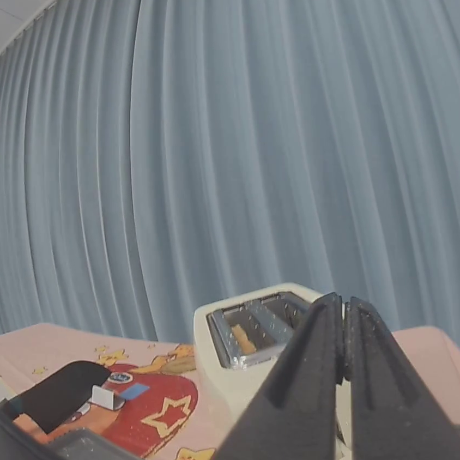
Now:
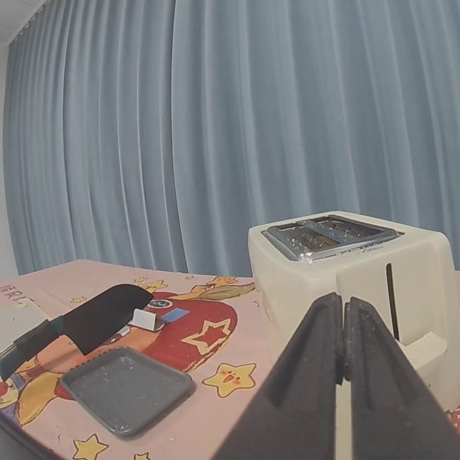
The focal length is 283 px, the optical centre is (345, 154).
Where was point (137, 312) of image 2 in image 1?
[96, 389]
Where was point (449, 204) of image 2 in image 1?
[420, 245]
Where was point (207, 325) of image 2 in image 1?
[168, 403]
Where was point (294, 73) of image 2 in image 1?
[253, 121]
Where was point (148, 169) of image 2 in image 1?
[109, 223]
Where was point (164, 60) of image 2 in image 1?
[122, 110]
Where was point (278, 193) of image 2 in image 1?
[243, 245]
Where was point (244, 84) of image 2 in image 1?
[203, 133]
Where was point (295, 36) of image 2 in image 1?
[253, 83]
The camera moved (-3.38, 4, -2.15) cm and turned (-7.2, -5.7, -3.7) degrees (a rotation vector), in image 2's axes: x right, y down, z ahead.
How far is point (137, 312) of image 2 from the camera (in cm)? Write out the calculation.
Same point in image 1: (96, 389)
Lens distortion: too large to triangulate
Depth ~ 35.5 cm
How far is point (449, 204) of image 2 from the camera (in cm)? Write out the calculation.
Same point in image 1: (420, 245)
Lens distortion: too large to triangulate
Depth ~ 97.4 cm
